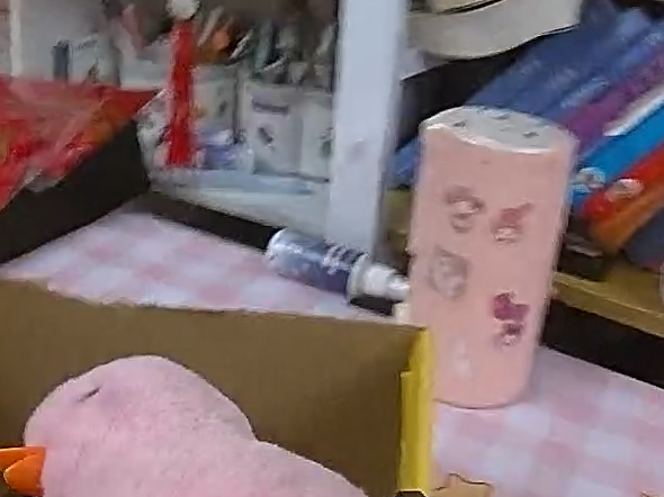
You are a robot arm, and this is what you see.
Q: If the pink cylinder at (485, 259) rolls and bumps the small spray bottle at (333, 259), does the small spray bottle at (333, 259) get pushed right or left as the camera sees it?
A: Left
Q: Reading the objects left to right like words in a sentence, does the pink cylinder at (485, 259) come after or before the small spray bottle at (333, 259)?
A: After
